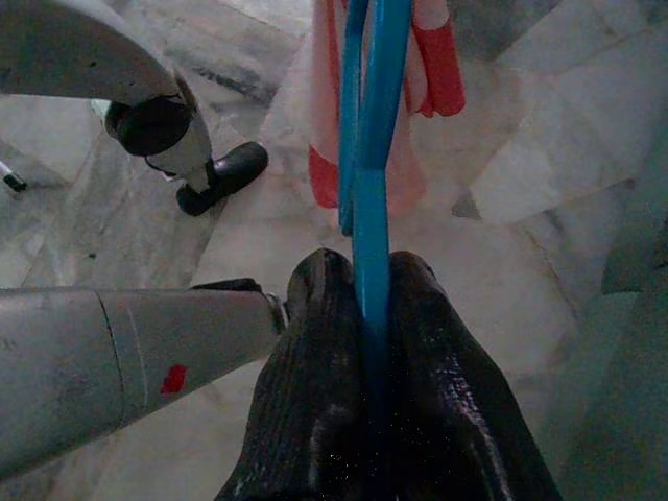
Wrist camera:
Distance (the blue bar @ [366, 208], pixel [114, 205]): 81 centimetres
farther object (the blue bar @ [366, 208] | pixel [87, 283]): pixel [87, 283]
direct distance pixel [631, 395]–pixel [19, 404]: 46 centimetres
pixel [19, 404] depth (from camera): 17 centimetres
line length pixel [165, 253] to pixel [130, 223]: 9 centimetres
